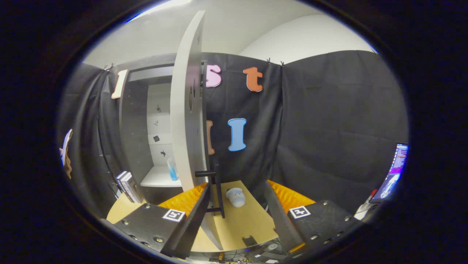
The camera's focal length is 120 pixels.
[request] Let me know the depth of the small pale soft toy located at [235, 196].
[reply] Measured from the camera, the small pale soft toy located at [235, 196] is 726 millimeters away.
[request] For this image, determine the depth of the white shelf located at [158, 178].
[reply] From the lens, the white shelf located at [158, 178] is about 488 millimeters away.
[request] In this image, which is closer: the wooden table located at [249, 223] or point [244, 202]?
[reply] Out of the wooden table located at [249, 223] and point [244, 202], closest to the camera is the wooden table located at [249, 223].
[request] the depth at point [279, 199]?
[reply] In camera coordinates, point [279, 199] has a depth of 97 millimeters.
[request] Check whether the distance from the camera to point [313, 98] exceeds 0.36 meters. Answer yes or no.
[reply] Yes.
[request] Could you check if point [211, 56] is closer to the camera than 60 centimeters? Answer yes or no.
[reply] No.
